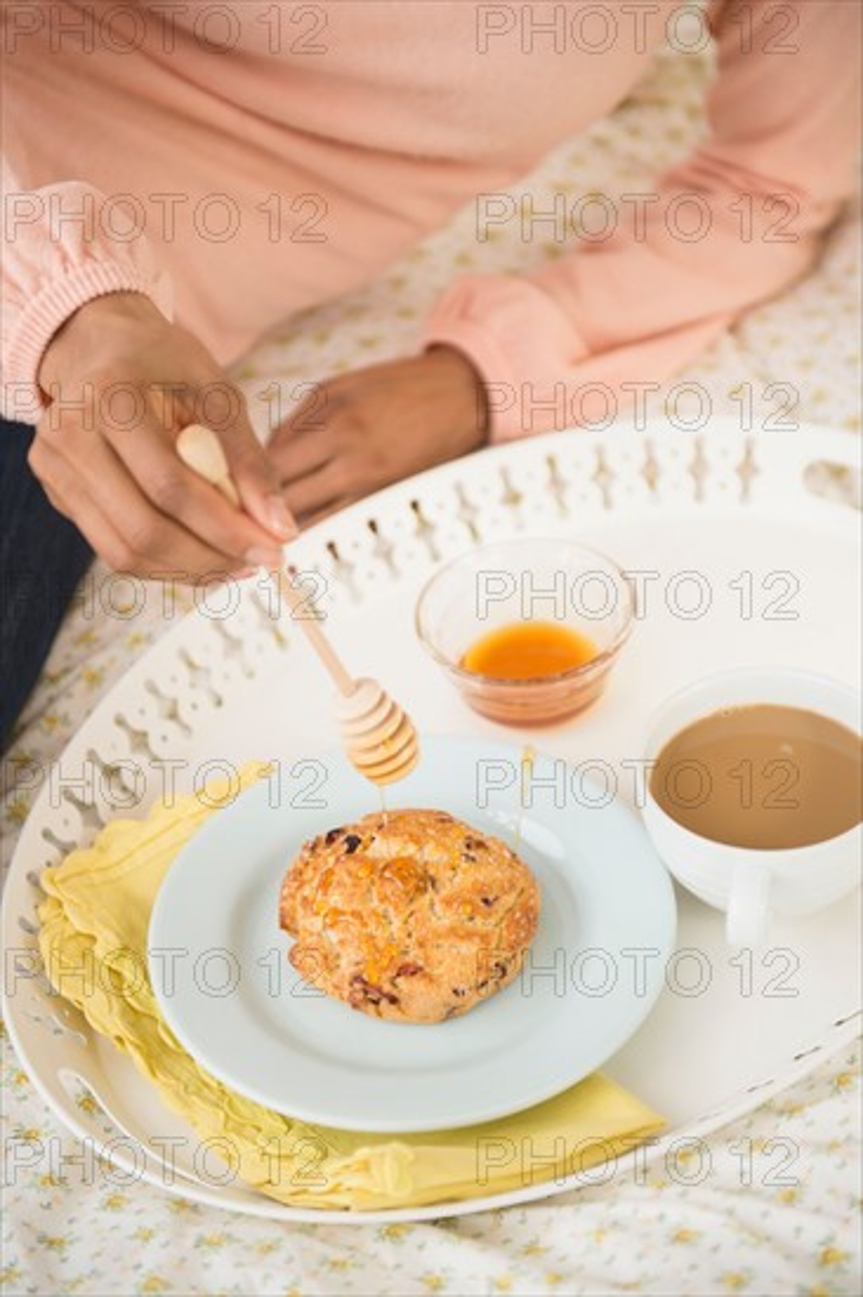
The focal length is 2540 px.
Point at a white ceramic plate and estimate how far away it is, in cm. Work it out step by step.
Location: (404, 1060)
Endpoints: (154, 979), (673, 918)
Size in the image = sqrt((673 - 154)^2 + (979 - 918)^2) = 523 px
Real size: about 19.4 cm
Depth = focal length * real size / size in the image = 2540 * 19.4 / 523 = 94.2 cm
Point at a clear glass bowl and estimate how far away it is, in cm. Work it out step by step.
Location: (526, 600)
Endpoints: (418, 628), (633, 616)
Size in the image = sqrt((633 - 418)^2 + (628 - 616)^2) = 215 px
Real size: about 9.4 cm
Depth = focal length * real size / size in the image = 2540 * 9.4 / 215 = 111.1 cm
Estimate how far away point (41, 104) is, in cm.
129.4
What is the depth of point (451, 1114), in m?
0.890
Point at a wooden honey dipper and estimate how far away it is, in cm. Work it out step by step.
Location: (357, 699)
Endpoints: (187, 430), (404, 774)
Size in the image = sqrt((404 - 187)^2 + (774 - 430)^2) = 407 px
Real size: about 15.4 cm
Depth = focal length * real size / size in the image = 2540 * 15.4 / 407 = 96.1 cm
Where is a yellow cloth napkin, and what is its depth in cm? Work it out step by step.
Location: (239, 1123)
Endpoints: (41, 911), (560, 1175)
Size in the image = sqrt((560 - 41)^2 + (1175 - 911)^2) = 582 px
Real size: about 21.2 cm
Depth = focal length * real size / size in the image = 2540 * 21.2 / 582 = 92.5 cm
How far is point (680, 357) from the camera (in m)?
1.366
